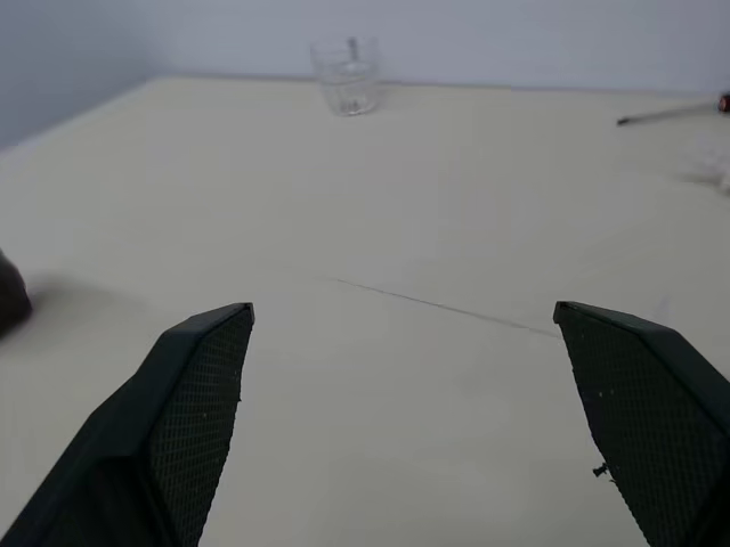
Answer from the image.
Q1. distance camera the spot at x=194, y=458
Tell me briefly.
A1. Roughly 2.7 inches.

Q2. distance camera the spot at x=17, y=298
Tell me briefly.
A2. Roughly 14.1 inches.

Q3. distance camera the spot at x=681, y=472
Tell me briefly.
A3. Roughly 2.5 inches.

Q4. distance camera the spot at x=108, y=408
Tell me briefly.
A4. Roughly 2.4 inches.

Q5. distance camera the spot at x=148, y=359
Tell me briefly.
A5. Roughly 2.7 inches.

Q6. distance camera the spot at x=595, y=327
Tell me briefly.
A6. Roughly 3.4 inches.

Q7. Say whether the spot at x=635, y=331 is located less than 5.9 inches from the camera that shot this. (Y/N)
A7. Y

